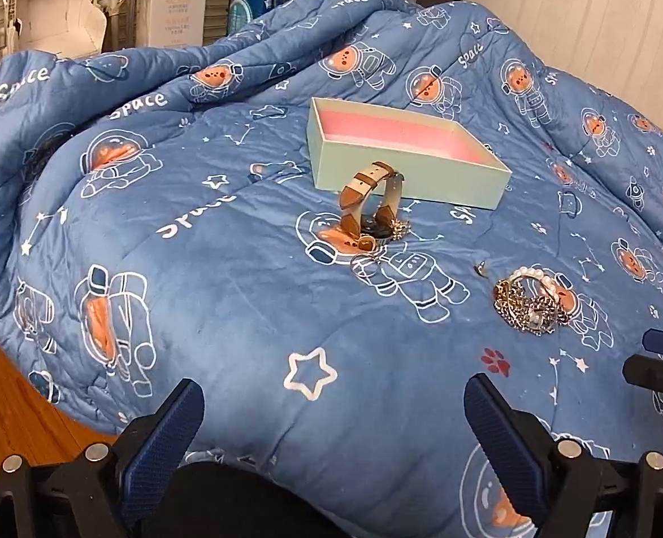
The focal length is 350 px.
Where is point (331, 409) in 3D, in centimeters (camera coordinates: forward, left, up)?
(15.5, 0.0, -6.7)

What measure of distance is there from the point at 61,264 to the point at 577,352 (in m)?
0.410

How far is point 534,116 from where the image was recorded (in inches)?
20.80

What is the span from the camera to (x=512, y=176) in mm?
449

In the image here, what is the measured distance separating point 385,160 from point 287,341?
0.192 meters

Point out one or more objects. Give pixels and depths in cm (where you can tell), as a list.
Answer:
- bed [234, 297]: 19.0 cm
- watch [371, 201]
- box [410, 159]: 29.6 cm

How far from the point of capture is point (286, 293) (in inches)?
7.89

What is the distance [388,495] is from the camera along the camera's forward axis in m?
0.135

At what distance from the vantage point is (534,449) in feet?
0.212

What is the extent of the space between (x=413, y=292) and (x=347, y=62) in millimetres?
405

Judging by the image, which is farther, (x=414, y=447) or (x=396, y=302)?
(x=396, y=302)

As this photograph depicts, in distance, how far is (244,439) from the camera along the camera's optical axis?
0.513 ft

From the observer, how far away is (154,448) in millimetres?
72

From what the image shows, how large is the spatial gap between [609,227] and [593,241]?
0.231 ft

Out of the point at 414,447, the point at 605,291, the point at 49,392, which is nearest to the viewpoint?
the point at 414,447

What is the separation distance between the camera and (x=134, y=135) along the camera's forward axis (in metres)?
0.299

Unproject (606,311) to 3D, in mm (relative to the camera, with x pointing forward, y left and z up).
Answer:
(262, -273, -40)

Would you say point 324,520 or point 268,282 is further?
point 268,282
